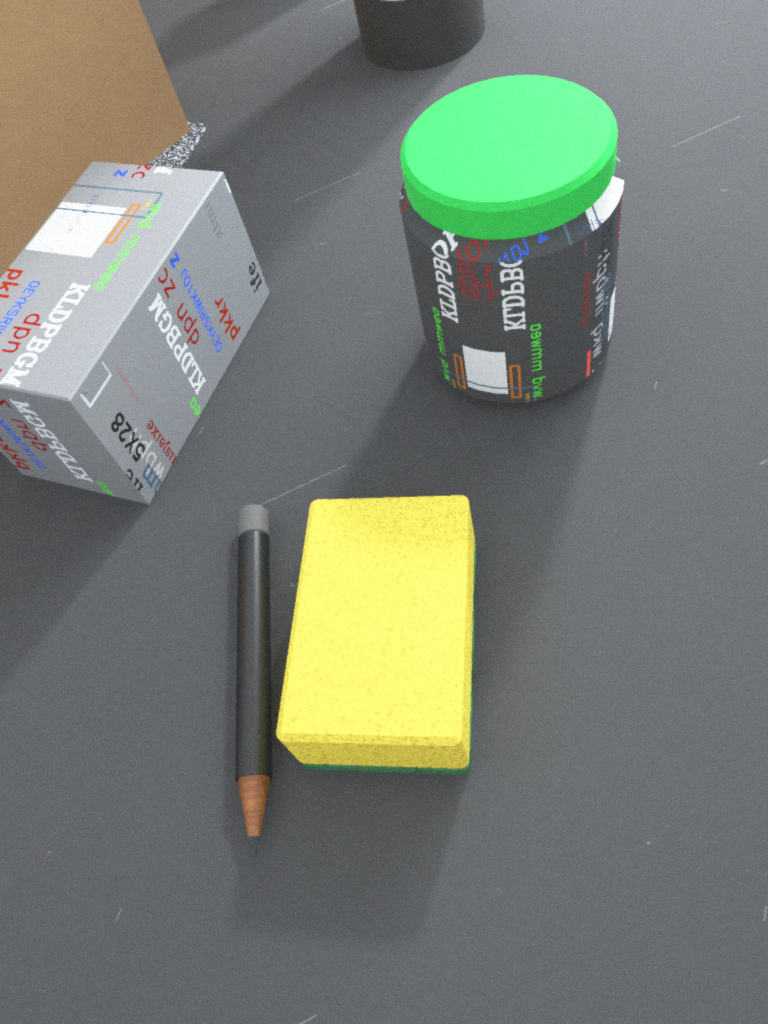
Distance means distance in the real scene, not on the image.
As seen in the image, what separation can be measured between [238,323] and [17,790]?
0.217m

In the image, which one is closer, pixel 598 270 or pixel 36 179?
pixel 598 270

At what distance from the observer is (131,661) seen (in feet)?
1.020

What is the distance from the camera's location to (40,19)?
403 mm

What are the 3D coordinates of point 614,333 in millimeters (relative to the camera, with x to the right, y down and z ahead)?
(99, -77, 355)

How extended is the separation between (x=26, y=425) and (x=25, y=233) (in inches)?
7.15

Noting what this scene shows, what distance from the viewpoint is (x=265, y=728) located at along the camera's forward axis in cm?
27.7

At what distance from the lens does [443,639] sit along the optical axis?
256mm

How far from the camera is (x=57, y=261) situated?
336mm

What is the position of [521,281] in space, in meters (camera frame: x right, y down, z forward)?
(0.047, -0.079, 0.282)

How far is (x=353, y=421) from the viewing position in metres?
0.354

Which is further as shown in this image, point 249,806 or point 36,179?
point 36,179

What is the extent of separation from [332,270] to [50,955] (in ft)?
1.014

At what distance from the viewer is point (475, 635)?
292 mm

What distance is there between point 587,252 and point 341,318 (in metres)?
0.140

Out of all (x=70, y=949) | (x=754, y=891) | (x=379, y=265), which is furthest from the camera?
(x=379, y=265)

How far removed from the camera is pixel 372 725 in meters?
0.246
